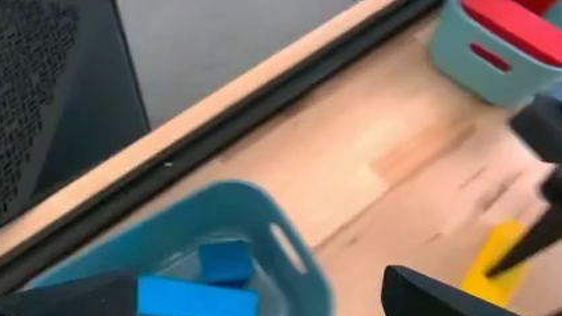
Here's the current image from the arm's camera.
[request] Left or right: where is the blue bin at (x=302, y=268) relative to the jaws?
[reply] Right.
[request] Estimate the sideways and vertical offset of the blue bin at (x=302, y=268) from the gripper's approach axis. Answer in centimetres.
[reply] Right 4 cm, then down 6 cm.
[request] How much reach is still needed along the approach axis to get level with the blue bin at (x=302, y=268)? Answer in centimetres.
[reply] 13 cm.
